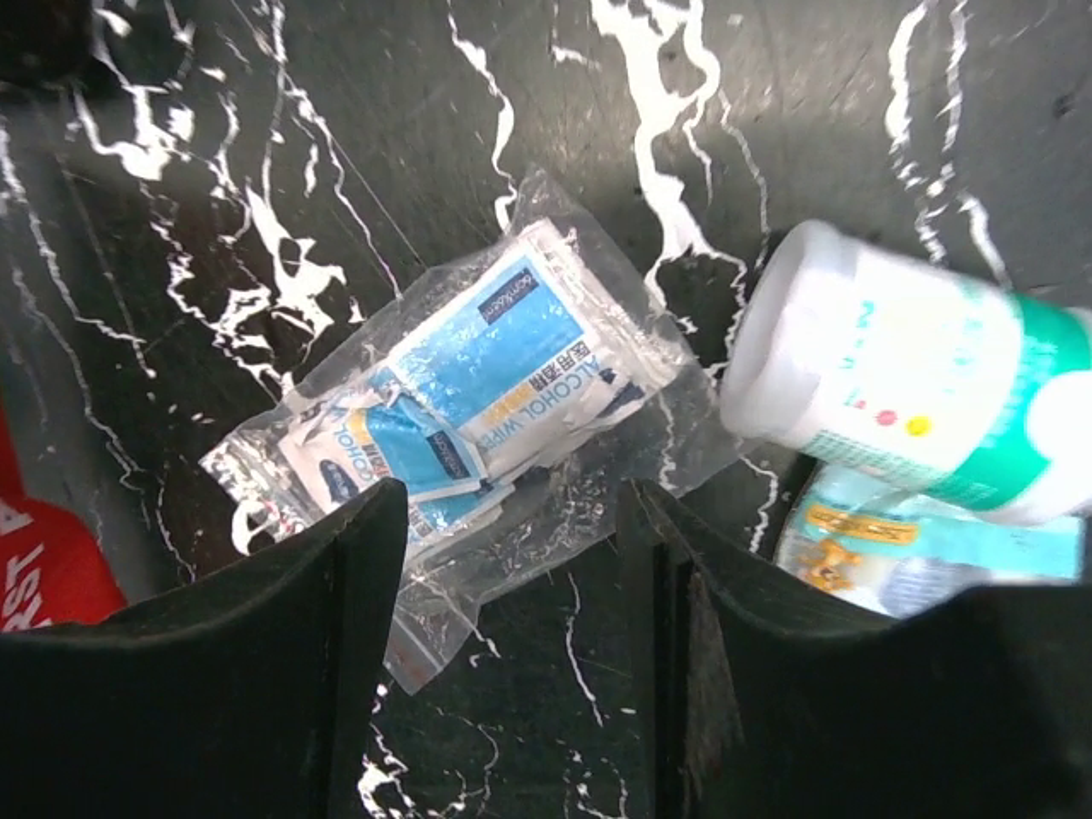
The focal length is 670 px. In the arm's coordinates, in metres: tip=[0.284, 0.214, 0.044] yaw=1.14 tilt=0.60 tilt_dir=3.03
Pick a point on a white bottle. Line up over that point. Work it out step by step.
White bottle: at (896, 367)
Where the gripper would land: (535, 448)
Offset right in the picture ~ 0.072 m
Offset up in the picture ~ 0.034 m
Picture right, in the arm's axes = (cos(yaw), sin(yaw)) = (cos(1.14), sin(1.14)) = (0.418, 0.909)
Picture up, in the arm's axes = (-sin(yaw), cos(yaw)) = (-0.909, 0.418)
Move = offset right * picture right + offset up * picture up = 0.072 * (0.418, 0.909) + 0.034 * (-0.909, 0.418) = (-0.001, 0.080) m
New position = tip + move = (0.284, 0.214) + (-0.001, 0.080) = (0.283, 0.294) m
Length of the move = sqrt((-0.001)**2 + 0.080**2) = 0.080 m
Lined up already (within 0.02 m)? 0.080 >= 0.02, so no
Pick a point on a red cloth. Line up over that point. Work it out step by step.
Red cloth: at (55, 572)
Where the gripper would land: (535, 448)
Offset right in the picture ~ -0.121 m
Offset up in the picture ~ -0.033 m
Picture right, in the arm's axes = (cos(yaw), sin(yaw)) = (cos(1.14), sin(1.14)) = (0.418, 0.909)
Picture up, in the arm's axes = (-sin(yaw), cos(yaw)) = (-0.909, 0.418)
Move = offset right * picture right + offset up * picture up = -0.121 * (0.418, 0.909) + (-0.033) * (-0.909, 0.418) = (-0.021, -0.124) m
New position = tip + move = (0.284, 0.214) + (-0.021, -0.124) = (0.263, 0.090) m
Length of the move = sqrt((-0.021)**2 + (-0.124)**2) = 0.126 m
Lined up already (within 0.02 m)? 0.126 >= 0.02, so no
